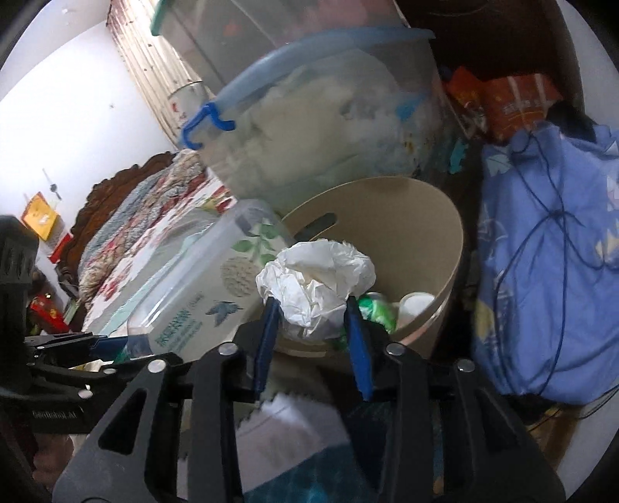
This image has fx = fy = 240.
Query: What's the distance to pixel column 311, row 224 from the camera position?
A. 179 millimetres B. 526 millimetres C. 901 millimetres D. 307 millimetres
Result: D. 307 millimetres
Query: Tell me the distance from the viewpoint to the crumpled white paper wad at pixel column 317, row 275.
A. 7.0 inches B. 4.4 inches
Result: B. 4.4 inches
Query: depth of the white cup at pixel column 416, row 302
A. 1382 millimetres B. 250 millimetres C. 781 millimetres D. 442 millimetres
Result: B. 250 millimetres
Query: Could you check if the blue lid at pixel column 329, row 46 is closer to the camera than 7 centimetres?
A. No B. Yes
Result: A. No
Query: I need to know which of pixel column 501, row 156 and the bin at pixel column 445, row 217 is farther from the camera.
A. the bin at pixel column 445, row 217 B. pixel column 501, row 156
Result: B. pixel column 501, row 156
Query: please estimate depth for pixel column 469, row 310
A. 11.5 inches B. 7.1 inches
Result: A. 11.5 inches
